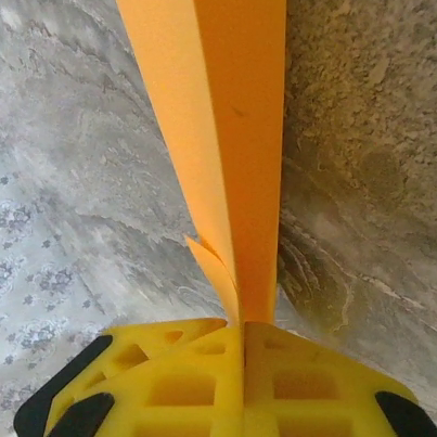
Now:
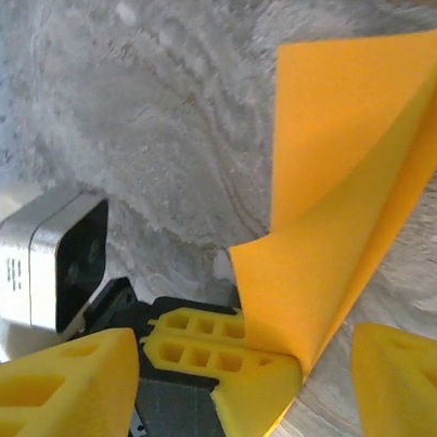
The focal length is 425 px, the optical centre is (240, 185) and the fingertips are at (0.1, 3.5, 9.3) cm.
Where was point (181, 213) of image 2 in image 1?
[167, 216]
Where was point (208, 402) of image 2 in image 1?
out of view
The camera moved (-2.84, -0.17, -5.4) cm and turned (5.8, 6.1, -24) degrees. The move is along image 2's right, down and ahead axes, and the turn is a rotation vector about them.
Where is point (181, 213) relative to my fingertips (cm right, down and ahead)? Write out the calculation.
In image 1: (167, 216)
Lens distortion: small
With the camera's turn undone = (167, 216) rotated by (-5.8, -6.1, 24) degrees = (104, 217)
Parallax in x = 104 - 181 = -77 px
Pixels from centre = 104 - 240 = -136 px
Depth = (focal length * move right - pixels from centre * move ahead) / parallax = (425 * (-2.84) - (-136) * (-5.4)) / (-77) = (-1207 - 734.4) / (-77) = -1941.4 / (-77) = 25.2 cm
Right of the camera = (x - centre x) * depth / focal length = (181 - 240) * 25.2 / 425 = -3.5 cm
Down from the camera = (y - centre y) * depth / focal length = (213 - 185) * 25.2 / 425 = 1.7 cm
Offset = (right, down, depth) - fingertips = (-3.5, 1.7, 25.2) - (0.1, 3.5, 9.3) = (-3.6, -1.8, 15.9) cm
Would the fingertips close on that exact spot? no
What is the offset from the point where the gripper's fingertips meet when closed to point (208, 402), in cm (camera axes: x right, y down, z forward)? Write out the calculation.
In image 1: out of view, so can't triangulate
Depth ≈ 15.3 cm
Right of the camera = (x - centre x) * depth / focal length = (208 - 240) * 15.3 / 425 = -1.2 cm
Down from the camera = (y - centre y) * depth / focal length = (402 - 185) * 15.3 / 425 = 7.8 cm
Offset = (right, down, depth) - fingertips = (-1.2, 7.8, 15.3) - (0.1, 3.5, 9.3) = (-1.3, 4.3, 6.0) cm
Would the fingertips close on that exact spot? no
